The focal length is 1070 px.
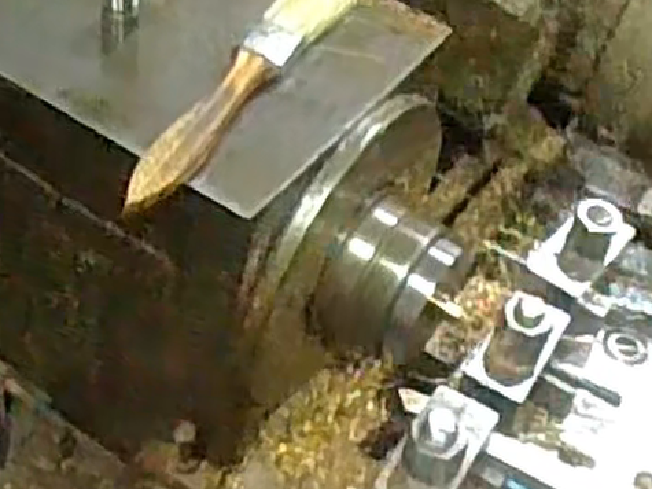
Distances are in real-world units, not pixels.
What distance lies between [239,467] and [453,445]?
0.503ft

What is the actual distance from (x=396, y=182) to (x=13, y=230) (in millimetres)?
174

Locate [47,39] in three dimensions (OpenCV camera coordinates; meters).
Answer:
(-0.117, -0.086, 0.441)

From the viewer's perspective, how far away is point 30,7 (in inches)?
17.61

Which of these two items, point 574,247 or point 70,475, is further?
point 70,475

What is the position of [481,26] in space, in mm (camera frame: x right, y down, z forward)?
(98, -137, 671)

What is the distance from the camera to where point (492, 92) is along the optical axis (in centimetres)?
68.6

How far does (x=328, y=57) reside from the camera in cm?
44.6

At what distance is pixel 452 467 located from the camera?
38.9 cm

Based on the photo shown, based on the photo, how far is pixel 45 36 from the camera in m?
0.443

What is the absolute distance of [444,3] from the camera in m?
0.689

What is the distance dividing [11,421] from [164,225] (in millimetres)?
308

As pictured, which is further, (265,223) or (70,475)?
(70,475)

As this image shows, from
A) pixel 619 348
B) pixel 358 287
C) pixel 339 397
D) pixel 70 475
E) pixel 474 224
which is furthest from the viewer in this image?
pixel 474 224

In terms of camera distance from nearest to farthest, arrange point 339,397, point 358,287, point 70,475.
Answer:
1. point 358,287
2. point 339,397
3. point 70,475

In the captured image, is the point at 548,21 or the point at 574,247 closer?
the point at 574,247

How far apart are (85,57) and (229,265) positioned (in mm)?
119

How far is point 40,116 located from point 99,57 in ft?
0.166

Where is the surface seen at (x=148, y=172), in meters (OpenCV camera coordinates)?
(-0.062, -0.025, 0.373)

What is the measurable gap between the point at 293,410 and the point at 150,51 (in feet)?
0.665

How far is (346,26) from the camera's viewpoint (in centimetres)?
45.7

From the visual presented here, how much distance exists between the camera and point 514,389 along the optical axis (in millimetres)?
428

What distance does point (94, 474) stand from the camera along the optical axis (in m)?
0.637
